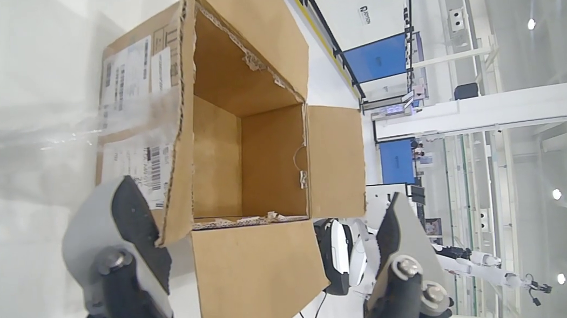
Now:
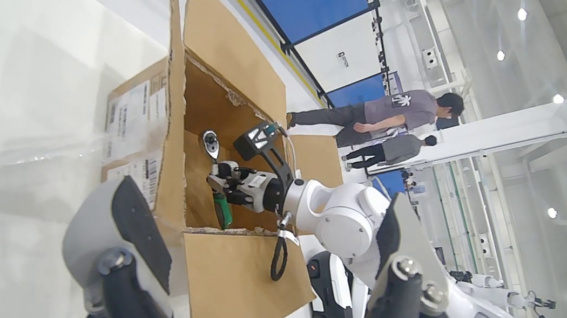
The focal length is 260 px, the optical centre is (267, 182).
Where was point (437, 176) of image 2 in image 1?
[447, 148]
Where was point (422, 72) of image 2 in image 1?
[446, 35]
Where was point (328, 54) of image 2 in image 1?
[349, 7]
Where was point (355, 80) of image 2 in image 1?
[374, 39]
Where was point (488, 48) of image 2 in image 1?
[519, 15]
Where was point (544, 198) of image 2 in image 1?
[551, 178]
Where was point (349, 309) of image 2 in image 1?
[346, 274]
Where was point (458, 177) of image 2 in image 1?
[468, 150]
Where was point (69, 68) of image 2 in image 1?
[56, 18]
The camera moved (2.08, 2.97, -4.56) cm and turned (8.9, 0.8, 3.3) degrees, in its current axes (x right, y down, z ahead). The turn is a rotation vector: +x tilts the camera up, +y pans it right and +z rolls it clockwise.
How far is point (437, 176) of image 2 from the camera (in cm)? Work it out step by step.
Same point in image 1: (447, 148)
Lens distortion: small
Without the rotation = (447, 148) rotated by (-8.9, -0.8, -3.3) degrees = (439, 179)
Shift in y = 179 − 176 = 3 px, too small to triangulate
Depth ≈ 632.0 cm
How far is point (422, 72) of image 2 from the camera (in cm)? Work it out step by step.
Same point in image 1: (446, 35)
Lens distortion: too large to triangulate
Depth ≈ 554.2 cm
